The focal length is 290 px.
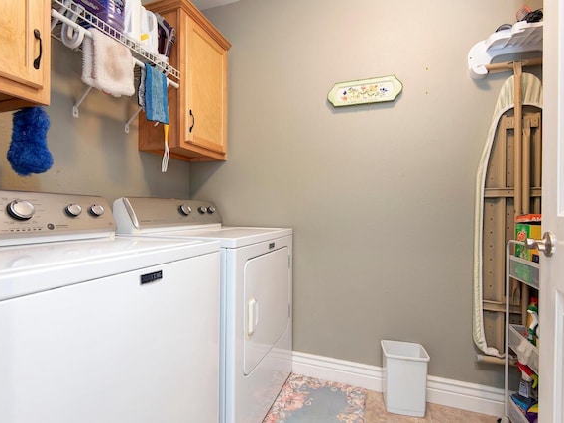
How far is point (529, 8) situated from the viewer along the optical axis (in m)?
1.48

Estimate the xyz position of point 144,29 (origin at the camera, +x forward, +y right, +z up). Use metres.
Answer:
(1.47, -0.70, 0.93)

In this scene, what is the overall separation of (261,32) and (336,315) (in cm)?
204

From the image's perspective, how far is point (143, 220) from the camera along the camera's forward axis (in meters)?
1.44

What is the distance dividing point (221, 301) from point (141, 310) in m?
0.44

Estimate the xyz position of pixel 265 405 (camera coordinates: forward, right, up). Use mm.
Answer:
(1507, -87, -1023)

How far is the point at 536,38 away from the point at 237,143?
70.3 inches

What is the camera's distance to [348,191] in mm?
1841

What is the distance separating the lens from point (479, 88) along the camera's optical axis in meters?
1.59

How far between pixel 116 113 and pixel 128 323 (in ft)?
4.41

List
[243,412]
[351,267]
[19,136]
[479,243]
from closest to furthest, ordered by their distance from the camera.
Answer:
[19,136], [243,412], [479,243], [351,267]

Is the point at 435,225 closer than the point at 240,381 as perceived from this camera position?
No

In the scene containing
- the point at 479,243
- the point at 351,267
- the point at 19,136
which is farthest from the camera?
the point at 351,267

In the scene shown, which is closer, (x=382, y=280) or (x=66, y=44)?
(x=66, y=44)

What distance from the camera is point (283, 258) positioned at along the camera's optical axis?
1.77m

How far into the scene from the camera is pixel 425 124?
5.54 ft

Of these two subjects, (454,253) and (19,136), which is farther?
(454,253)

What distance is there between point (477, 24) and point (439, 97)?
1.42 feet

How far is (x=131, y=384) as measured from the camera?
767 mm

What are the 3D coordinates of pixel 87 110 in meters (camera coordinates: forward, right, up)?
(1.49, -1.00, 0.52)

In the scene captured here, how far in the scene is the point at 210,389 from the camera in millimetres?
1090

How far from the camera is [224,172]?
215 cm

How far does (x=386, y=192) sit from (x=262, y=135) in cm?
94
